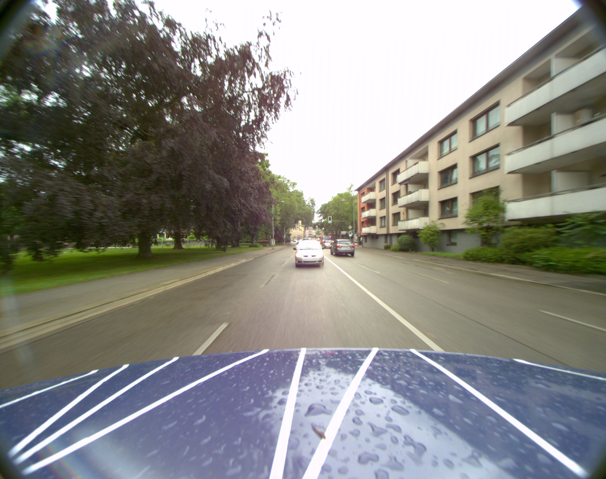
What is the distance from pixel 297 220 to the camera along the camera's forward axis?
6311cm

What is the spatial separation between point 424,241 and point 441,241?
56.9 inches

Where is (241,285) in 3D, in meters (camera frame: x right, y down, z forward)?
(-2.48, 1.71, 8.38)

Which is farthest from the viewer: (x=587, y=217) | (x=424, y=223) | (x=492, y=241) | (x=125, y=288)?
(x=424, y=223)

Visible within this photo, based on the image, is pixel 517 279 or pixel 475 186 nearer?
pixel 517 279

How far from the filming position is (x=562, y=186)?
10.2 meters

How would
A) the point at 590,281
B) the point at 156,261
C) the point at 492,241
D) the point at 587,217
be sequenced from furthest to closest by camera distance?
the point at 156,261
the point at 492,241
the point at 587,217
the point at 590,281

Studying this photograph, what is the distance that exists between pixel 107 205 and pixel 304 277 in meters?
8.63

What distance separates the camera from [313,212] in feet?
239

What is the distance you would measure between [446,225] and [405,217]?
7081mm

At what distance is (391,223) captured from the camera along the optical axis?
96.5ft

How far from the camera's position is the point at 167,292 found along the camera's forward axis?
738 cm

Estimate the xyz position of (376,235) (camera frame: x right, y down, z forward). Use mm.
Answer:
(12181, -1105, 35814)

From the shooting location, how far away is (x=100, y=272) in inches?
421

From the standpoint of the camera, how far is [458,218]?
17.3 m

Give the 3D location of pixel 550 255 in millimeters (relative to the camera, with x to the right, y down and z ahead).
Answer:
(11304, 627, 9751)

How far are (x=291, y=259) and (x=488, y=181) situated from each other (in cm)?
1516

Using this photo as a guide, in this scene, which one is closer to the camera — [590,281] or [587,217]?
[590,281]

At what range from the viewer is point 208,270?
11.6 meters

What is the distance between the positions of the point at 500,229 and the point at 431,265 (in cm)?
423

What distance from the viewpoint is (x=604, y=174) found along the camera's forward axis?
982 centimetres

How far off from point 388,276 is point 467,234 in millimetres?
12171
